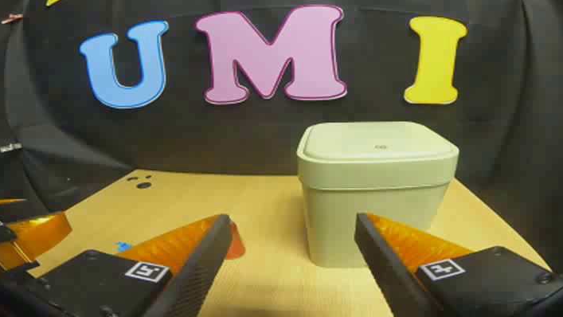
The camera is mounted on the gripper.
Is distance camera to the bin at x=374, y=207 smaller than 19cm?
Nope
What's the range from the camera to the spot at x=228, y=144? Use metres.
Around 0.774m
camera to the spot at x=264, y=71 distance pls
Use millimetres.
Around 593mm
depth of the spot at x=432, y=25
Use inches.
Around 18.6in
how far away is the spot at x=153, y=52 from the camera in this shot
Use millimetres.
Around 562mm
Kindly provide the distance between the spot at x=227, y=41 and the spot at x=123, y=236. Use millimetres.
Around 630mm
